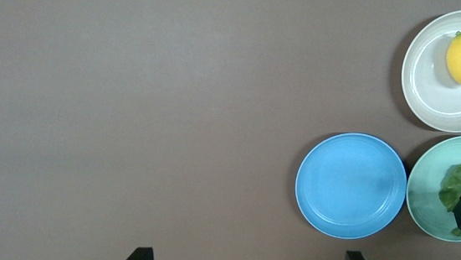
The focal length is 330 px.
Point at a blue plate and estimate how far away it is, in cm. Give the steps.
Position in the image: (352, 178)
Opposite edges: (295, 186), (406, 186)
Size in the image = 406 - 295 = 111 px
Physical size ≈ 19.8 cm
Distance = focal length · physical size / size in the image = 330 · 19.8 / 111 = 58.9 cm
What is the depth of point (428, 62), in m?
0.543
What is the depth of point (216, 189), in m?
0.614
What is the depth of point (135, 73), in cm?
57.8
